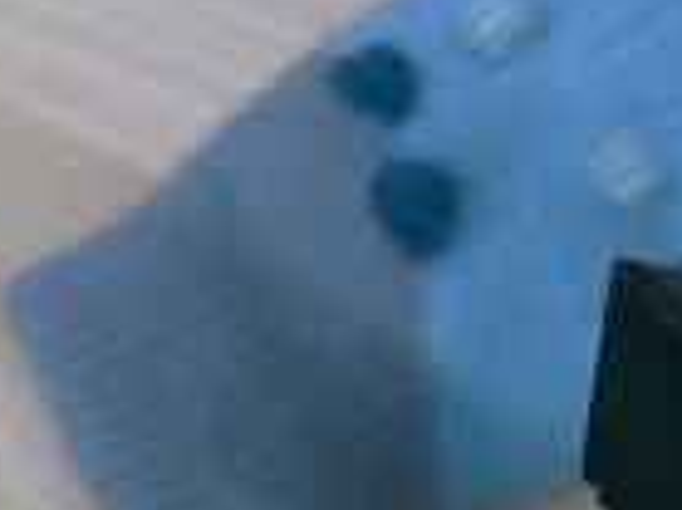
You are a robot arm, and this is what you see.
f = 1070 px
Depth to the surface at 188,321, please. [cm] Reply in plain English.
=> 14.6 centimeters, roughly.
What's the z-distance of the surface at 669,76 from the camera in cm? Reply in plain English.
=> Somewhere near 16.4 centimeters.
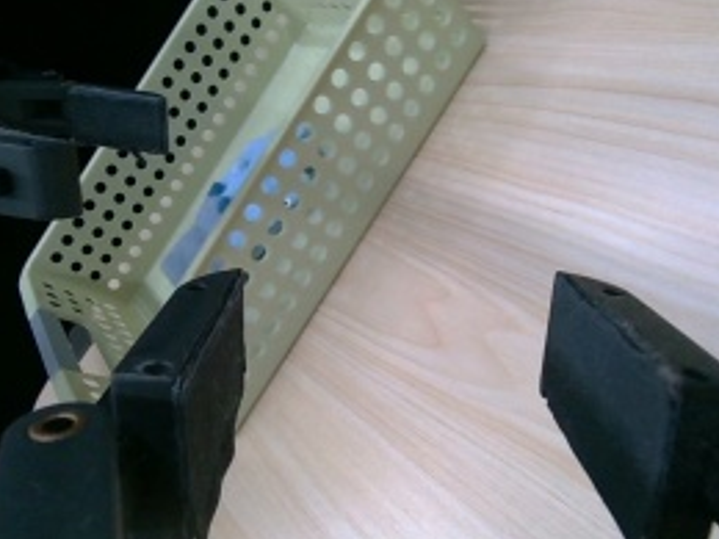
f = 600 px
Depth to the surface at 526,56, please. [cm] Reply in plain English.
=> 30.9 centimeters, roughly.
What's the z-distance of the surface at 579,134 from the camera in cm? Reply in plain English.
=> Somewhere near 26.9 centimeters.
